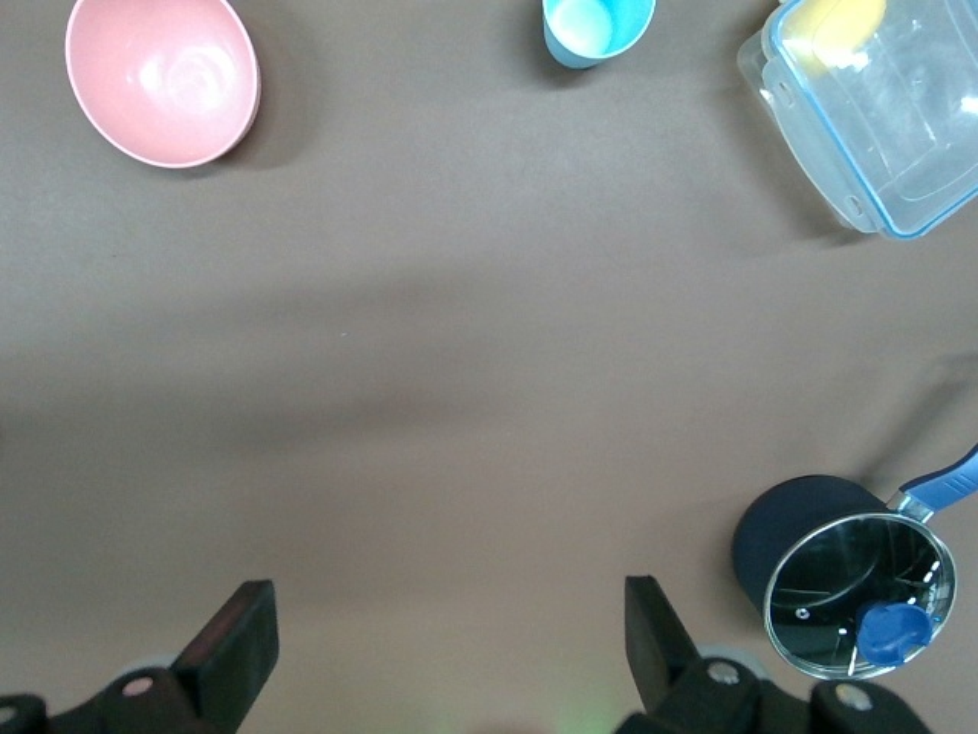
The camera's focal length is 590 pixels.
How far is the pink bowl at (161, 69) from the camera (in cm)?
42.4
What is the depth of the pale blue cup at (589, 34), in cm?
42.7
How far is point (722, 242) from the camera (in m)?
0.515
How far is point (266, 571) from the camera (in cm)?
59.8
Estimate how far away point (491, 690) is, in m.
0.645
